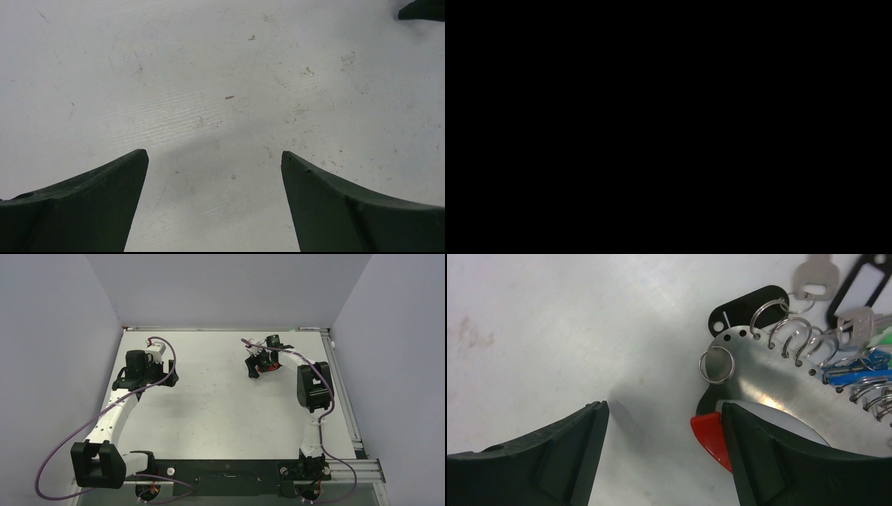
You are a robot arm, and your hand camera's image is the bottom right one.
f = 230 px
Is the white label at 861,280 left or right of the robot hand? From what I can see, right.
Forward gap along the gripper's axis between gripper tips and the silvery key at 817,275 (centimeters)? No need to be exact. Roughly 5 cm.
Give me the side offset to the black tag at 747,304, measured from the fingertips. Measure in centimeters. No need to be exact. 5 cm to the right.
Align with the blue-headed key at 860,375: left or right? Hmm, right.
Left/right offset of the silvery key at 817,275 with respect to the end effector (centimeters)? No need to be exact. Close to 9 cm to the right.
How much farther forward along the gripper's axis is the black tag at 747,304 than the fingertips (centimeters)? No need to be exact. 4 cm forward.
